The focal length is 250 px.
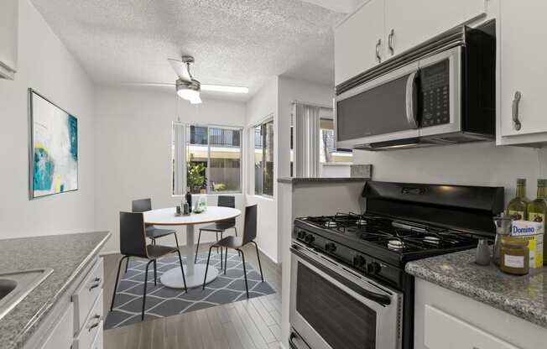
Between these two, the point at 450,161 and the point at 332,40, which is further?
the point at 332,40

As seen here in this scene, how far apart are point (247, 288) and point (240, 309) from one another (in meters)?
0.23

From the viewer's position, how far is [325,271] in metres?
1.37

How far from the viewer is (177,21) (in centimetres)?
230

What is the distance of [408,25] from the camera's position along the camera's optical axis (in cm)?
132

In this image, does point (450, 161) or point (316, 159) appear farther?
point (316, 159)

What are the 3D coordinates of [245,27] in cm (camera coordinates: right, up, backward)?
(-27, 140, -242)

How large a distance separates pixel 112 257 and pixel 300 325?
135 inches

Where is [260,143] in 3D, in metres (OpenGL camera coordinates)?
(-0.24, 0.58, -4.67)

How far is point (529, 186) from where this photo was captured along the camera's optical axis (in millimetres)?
1157

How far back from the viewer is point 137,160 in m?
4.19

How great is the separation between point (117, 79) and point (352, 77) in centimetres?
355

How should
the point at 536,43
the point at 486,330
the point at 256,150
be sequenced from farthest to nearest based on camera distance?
1. the point at 256,150
2. the point at 536,43
3. the point at 486,330

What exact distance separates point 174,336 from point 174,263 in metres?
1.65

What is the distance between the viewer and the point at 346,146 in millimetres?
1739

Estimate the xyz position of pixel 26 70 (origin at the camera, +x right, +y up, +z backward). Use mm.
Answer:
(-1961, 822, -2020)

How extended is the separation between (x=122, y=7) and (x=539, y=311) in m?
2.99

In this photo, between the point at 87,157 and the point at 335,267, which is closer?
the point at 335,267

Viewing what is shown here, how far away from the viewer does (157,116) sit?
4.31 meters

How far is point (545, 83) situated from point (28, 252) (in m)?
2.21

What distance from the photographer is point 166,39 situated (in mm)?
2621

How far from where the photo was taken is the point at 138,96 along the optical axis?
4.18 metres

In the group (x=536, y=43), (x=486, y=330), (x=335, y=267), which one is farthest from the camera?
(x=335, y=267)
